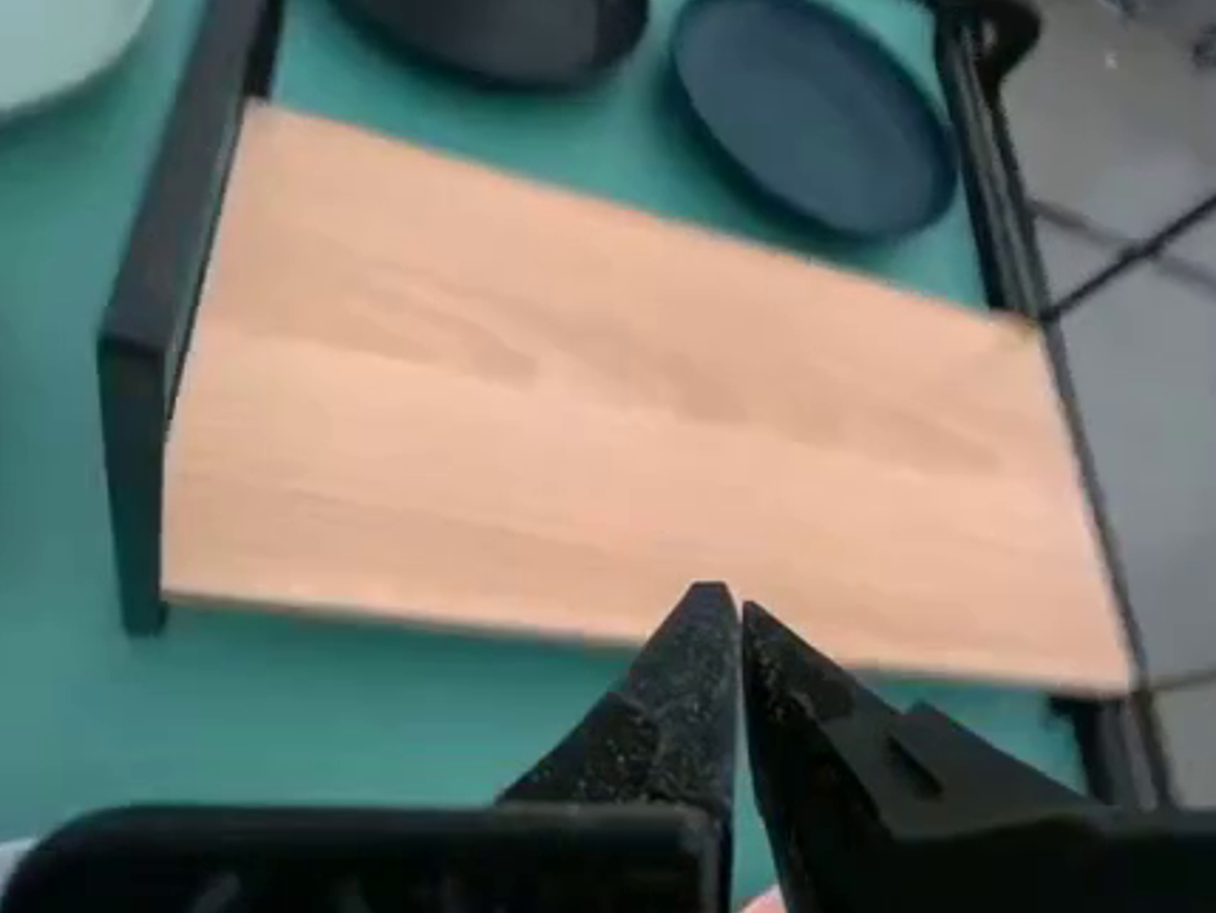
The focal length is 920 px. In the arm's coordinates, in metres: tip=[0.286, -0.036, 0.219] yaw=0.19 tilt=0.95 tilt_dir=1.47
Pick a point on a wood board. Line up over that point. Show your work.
Wood board: pixel (545, 406)
Spot straight below the gripper: (391, 855)
Error right in the image ~ 0.030 m
Error up in the image ~ 0.155 m
Image right, in the arm's axes = (cos(yaw), sin(yaw)) = (cos(0.19), sin(0.19)) = (0.982, 0.189)
Image up, in the arm's axes = (-sin(yaw), cos(yaw)) = (-0.189, 0.982)
Move = error right * image right + error up * image up = 0.030 * (0.982, 0.189) + 0.155 * (-0.189, 0.982) = (0.000, 0.158) m
Target = tip + move = (0.286, -0.036) + (0.000, 0.158) = (0.286, 0.122) m
Distance to move = sqrt(0.000**2 + 0.158**2) = 0.158 m
Already lined up (within 0.02 m)? 0.158 >= 0.02, so no
